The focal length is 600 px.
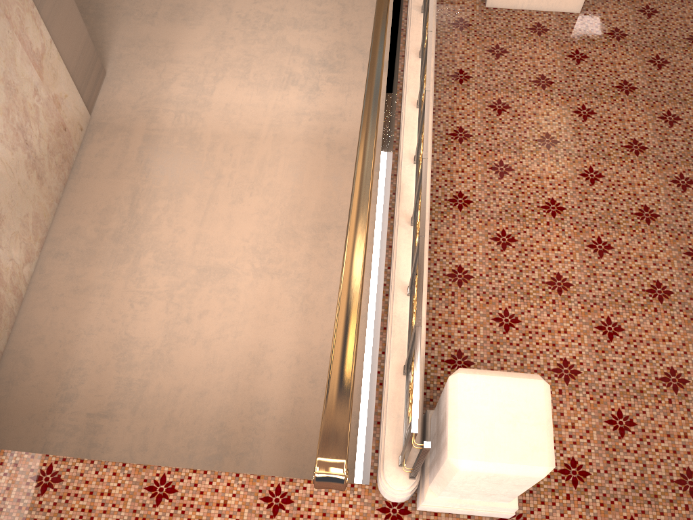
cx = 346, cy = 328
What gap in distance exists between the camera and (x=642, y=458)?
2977 mm

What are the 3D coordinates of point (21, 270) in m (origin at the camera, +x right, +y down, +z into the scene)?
(-3.63, -0.65, 6.66)

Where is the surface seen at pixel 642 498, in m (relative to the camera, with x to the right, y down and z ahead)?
(1.44, 0.82, 2.89)

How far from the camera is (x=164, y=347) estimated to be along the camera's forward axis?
6.49 meters

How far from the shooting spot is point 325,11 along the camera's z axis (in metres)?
8.93

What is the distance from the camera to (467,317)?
10.9 feet

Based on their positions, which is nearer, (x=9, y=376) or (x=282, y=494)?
(x=282, y=494)

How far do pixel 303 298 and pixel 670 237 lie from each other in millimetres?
4023

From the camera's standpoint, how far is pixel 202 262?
6976mm

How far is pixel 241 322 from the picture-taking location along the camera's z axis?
663 cm

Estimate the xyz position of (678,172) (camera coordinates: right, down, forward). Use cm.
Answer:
(211, -99, 378)

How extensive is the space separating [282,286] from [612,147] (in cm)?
392

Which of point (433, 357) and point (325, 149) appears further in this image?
point (325, 149)

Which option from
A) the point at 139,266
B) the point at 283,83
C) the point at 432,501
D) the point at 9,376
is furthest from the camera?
the point at 283,83

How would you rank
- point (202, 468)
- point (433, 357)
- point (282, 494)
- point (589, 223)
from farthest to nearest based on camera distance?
point (202, 468) > point (589, 223) > point (433, 357) > point (282, 494)

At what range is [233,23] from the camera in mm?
8798

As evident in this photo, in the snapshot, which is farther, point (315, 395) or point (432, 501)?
point (315, 395)

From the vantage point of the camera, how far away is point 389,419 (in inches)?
110

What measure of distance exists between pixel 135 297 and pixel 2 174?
1812 millimetres

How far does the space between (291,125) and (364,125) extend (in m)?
4.55

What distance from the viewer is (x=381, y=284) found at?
4080 millimetres

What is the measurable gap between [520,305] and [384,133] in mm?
5159

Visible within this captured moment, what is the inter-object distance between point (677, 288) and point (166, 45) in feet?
25.8
